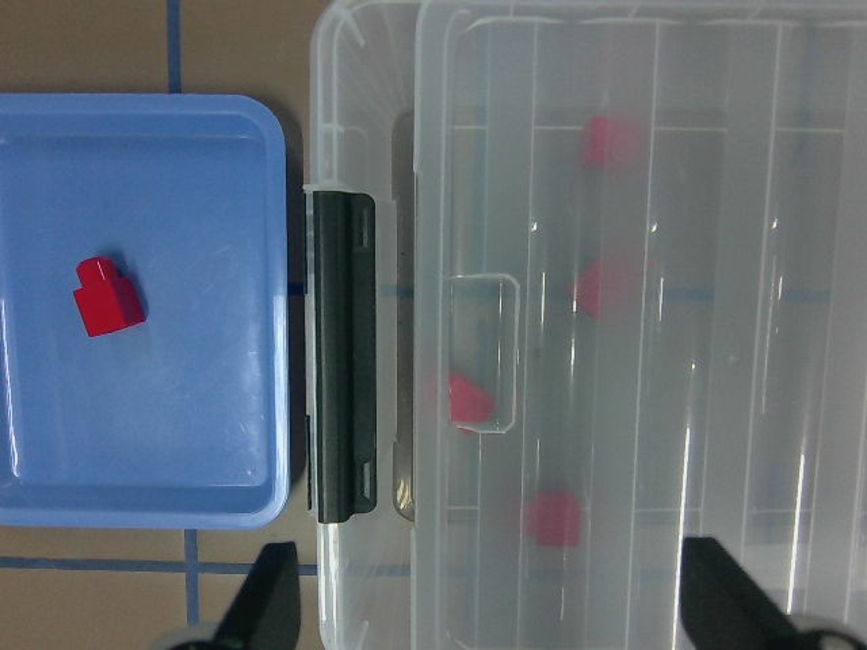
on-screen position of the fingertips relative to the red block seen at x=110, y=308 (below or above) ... Below.
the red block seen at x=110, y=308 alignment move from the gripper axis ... Left by 26.3 cm and up by 3.6 cm.
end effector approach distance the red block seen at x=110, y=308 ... 32.0 cm.
